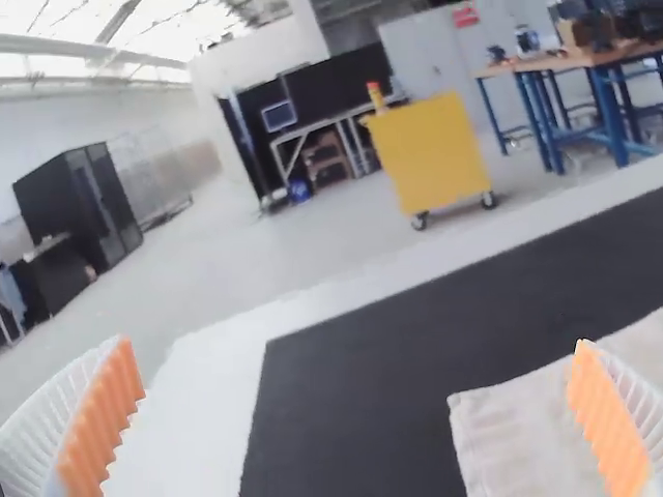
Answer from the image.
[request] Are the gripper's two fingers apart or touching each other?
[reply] The gripper's two fingers are apart.
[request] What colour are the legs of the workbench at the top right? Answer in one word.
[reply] Blue
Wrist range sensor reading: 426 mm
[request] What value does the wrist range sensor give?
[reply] 426 mm
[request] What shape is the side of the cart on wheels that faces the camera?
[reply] Roughly rectangular
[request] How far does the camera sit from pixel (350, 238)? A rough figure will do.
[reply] 423 cm
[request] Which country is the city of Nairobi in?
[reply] Nairobi is in Kenya.
